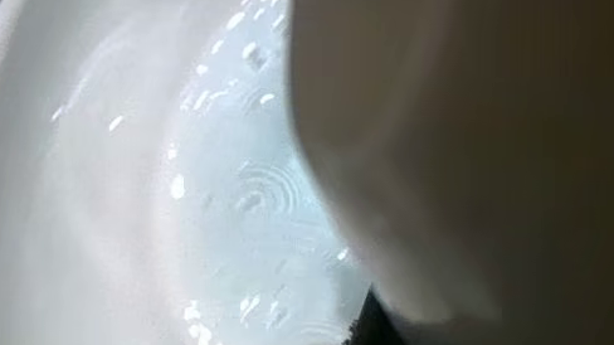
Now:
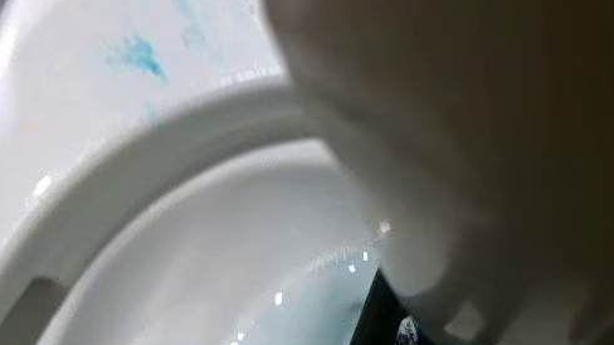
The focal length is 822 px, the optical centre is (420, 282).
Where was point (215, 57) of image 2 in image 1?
out of view
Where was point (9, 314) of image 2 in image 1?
out of view
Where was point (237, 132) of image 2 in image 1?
out of view
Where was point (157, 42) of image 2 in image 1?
out of view
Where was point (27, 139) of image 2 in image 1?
out of view
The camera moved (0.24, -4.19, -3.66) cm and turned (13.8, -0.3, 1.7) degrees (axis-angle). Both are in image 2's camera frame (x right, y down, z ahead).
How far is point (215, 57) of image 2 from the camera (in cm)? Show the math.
Same point in image 1: out of view, so can't triangulate
Depth ≈ 34.3 cm
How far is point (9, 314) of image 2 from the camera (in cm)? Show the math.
Same point in image 1: out of view, so can't triangulate
Depth ≈ 34.8 cm
